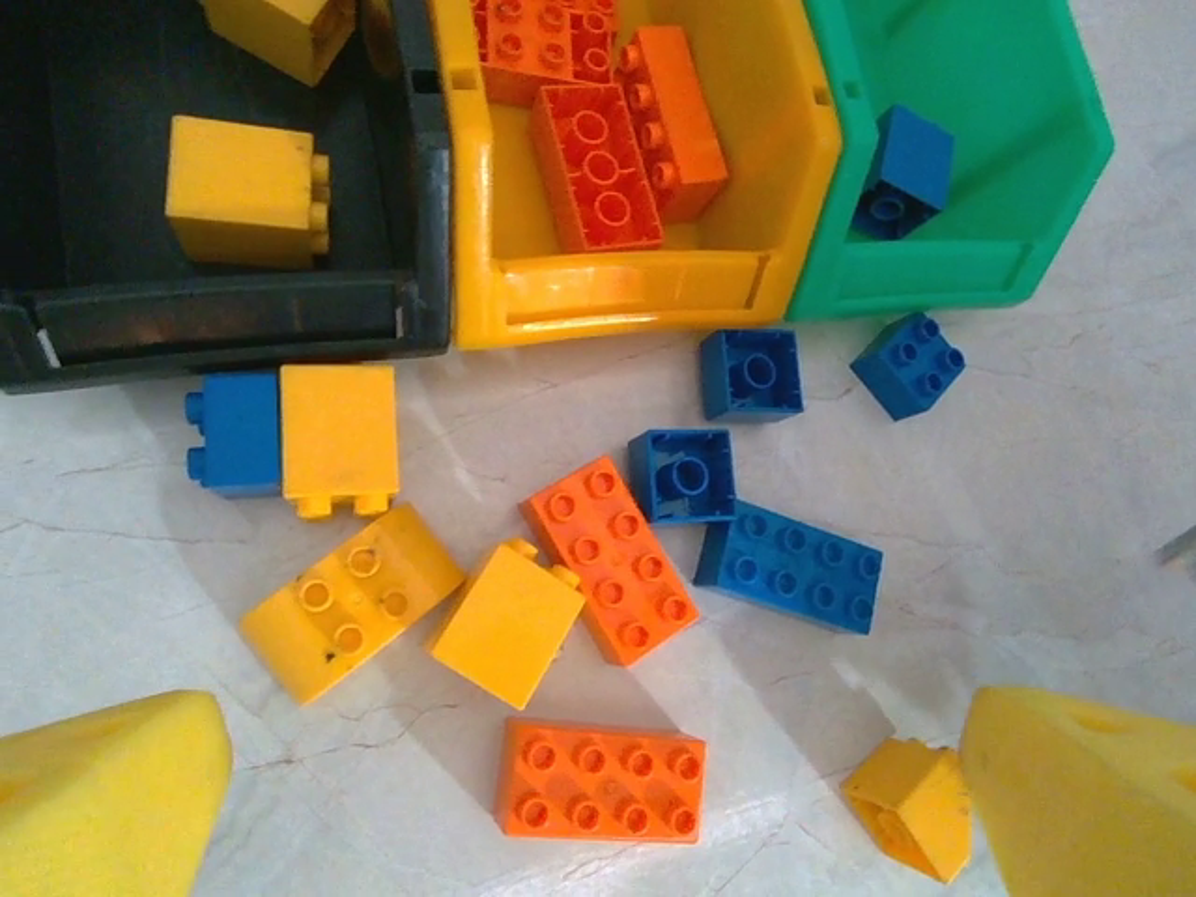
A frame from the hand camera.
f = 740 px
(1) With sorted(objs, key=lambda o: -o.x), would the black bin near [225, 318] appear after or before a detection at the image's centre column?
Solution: After
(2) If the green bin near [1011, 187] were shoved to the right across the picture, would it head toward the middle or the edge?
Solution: The edge
